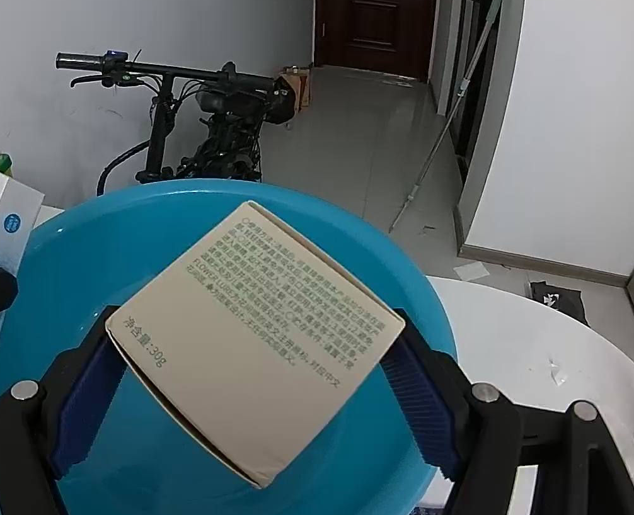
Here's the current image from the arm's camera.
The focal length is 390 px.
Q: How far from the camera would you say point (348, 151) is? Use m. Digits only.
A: 2.312
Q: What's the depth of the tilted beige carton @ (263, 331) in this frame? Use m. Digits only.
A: 0.092
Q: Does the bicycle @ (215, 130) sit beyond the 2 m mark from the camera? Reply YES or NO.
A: NO
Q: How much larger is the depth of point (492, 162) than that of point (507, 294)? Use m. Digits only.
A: 0.909
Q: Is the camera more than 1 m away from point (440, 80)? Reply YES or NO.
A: YES
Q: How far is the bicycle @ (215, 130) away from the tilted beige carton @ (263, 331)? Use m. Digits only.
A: 1.262
